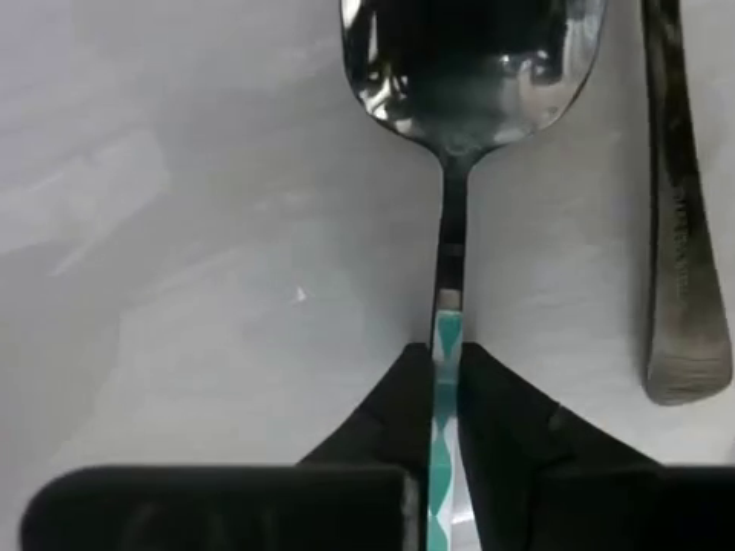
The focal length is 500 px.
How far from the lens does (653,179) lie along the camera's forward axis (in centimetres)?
7.7

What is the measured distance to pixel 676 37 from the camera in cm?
6.8

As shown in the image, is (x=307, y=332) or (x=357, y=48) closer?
(x=357, y=48)

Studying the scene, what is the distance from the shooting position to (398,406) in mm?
74

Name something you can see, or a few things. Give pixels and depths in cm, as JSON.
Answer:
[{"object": "silver spoon", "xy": [469, 61], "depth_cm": 7.0}, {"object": "dark handle", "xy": [680, 199], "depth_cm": 7.7}]

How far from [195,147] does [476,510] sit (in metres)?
0.079

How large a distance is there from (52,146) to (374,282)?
62 millimetres

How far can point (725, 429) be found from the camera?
105mm

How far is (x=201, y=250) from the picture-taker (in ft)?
0.320

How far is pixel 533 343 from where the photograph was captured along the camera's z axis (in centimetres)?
9.9

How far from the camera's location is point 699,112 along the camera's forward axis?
7.2 centimetres

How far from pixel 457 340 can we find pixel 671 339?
0.041 m

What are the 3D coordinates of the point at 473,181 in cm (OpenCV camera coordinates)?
(1.8, -1.6, 8.1)

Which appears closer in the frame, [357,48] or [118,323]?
[357,48]

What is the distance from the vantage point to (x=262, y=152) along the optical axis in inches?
3.36

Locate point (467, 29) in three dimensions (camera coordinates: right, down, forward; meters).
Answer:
(0.014, -0.035, 0.069)

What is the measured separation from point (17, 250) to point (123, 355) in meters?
0.031
